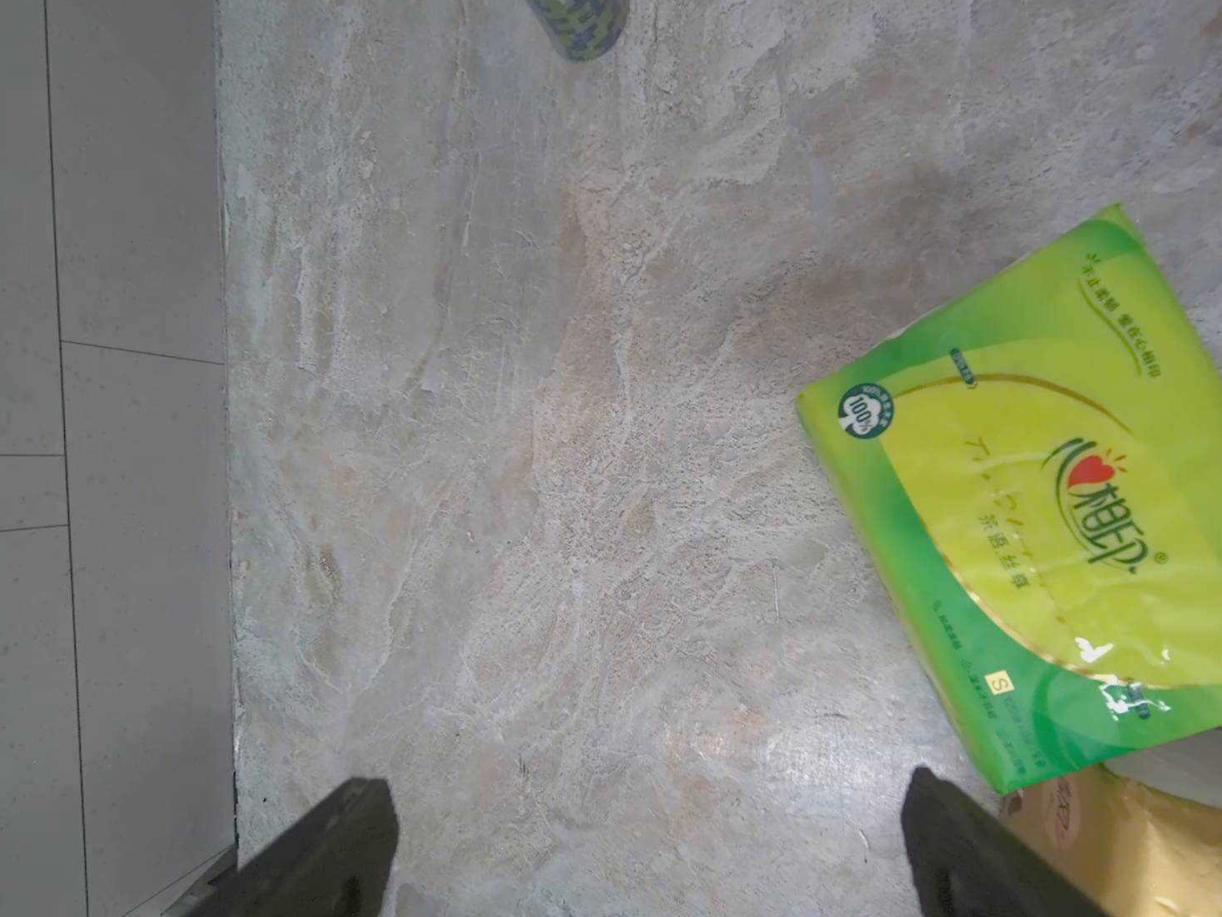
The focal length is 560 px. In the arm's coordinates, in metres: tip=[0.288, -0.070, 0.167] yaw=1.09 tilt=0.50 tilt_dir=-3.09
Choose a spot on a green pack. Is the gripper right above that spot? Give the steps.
Green pack: pixel (1115, 587)
Where the gripper would land: (749, 585)
Offset right in the picture ≈ 0.104 m
Offset up in the picture ≈ 0.021 m
Picture right, in the arm's axes = (cos(yaw), sin(yaw)) = (cos(1.09), sin(1.09)) = (0.462, 0.887)
Picture up, in the arm's axes = (-sin(yaw), cos(yaw)) = (-0.887, 0.462)
Move = offset right × picture right + offset up × picture up = 0.104 × (0.462, 0.887) + 0.021 × (-0.887, 0.462) = (0.029, 0.102) m
Goal = tip + move = (0.288, -0.070) + (0.029, 0.102) = (0.317, 0.032) m
Length of the move = √(0.029² + 0.102²) = 0.106 m
Lined up (within 0.02 m)? 0.106 ≥ 0.02, so no
